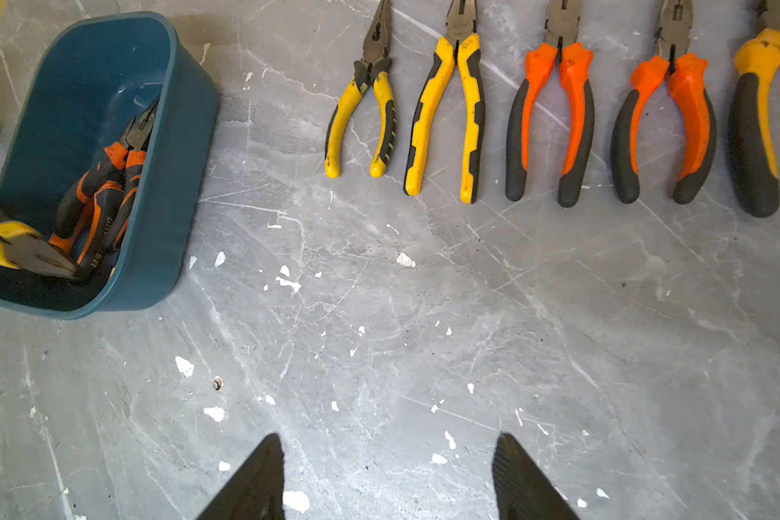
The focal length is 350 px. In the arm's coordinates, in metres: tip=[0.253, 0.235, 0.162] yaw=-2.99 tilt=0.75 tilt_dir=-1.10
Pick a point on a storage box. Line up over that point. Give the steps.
Storage box: at (181, 183)
Going straight down, the gripper lands at: (445, 389)
Offset right in the picture ≈ -0.212 m
Offset up in the picture ≈ 0.151 m
Picture right, in the arm's axes = (cos(yaw), sin(yaw)) = (cos(-2.99), sin(-2.99)) = (-0.989, -0.151)
Picture up, in the arm's axes = (-sin(yaw), cos(yaw)) = (0.151, -0.989)
Move = offset right * picture right + offset up * picture up = -0.212 * (-0.989, -0.151) + 0.151 * (0.151, -0.989) = (0.232, -0.117) m
Target = tip + move = (0.253, 0.235) + (0.232, -0.117) = (0.485, 0.118) m
Distance to move = sqrt(0.232^2 + (-0.117)^2) = 0.260 m
Lined up to begin with (within 0.02 m)? 0.260 >= 0.02, so no
